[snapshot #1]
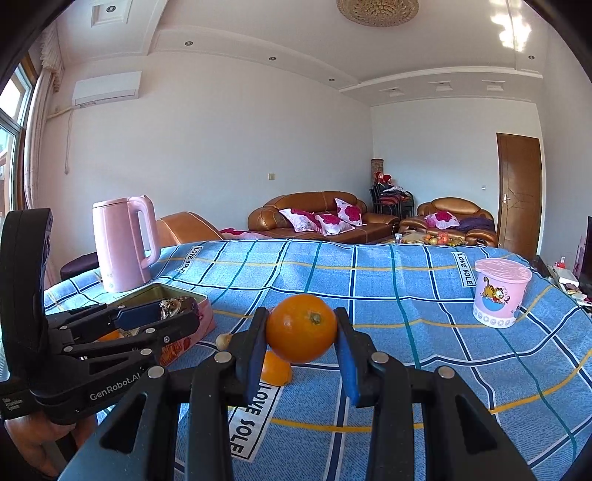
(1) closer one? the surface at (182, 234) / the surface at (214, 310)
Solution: surface at (214, 310)
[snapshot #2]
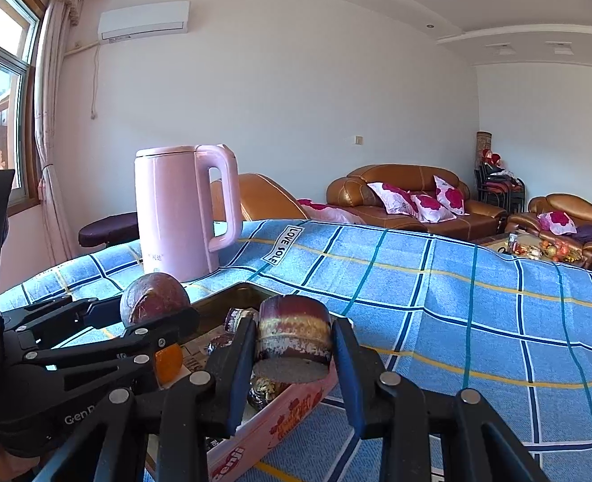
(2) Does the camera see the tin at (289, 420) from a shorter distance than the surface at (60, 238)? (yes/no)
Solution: yes
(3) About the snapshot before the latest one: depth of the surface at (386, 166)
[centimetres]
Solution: 407.7
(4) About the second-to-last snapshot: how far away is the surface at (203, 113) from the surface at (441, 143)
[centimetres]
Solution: 383.1
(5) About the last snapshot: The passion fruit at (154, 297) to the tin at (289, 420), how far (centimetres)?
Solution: 12.1
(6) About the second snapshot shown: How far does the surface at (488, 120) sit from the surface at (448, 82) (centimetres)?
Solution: 98.2
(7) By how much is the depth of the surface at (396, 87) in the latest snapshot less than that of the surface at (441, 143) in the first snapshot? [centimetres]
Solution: 42.6
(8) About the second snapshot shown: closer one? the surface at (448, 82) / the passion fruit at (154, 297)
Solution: passion fruit at (154, 297)
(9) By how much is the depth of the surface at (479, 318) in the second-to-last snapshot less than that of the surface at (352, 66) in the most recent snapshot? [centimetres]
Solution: 218.4
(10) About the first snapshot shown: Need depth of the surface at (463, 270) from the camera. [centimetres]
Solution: 35.6
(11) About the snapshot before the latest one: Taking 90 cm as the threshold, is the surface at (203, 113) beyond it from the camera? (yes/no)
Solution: yes
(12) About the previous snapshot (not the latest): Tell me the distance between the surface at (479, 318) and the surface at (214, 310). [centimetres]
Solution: 42.6
